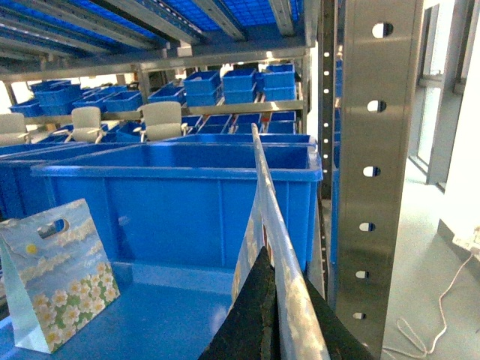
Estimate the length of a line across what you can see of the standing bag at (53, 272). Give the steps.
True size: about 15.6 cm
Edges: (36, 214), (72, 335)
Size in pixels = sqrt((72 - 36)^2 + (335 - 214)^2) = 126 px
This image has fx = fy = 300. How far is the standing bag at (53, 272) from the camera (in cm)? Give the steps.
Depth = focal length * true size / size in pixels = 300 * 15.6 / 126 = 37.1 cm
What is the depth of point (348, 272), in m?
0.274
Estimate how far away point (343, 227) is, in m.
0.259
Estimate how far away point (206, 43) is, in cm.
93.3
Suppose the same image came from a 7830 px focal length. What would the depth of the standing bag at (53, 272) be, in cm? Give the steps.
Depth = focal length * true size / size in pixels = 7830 * 15.6 / 126 = 969.4 cm
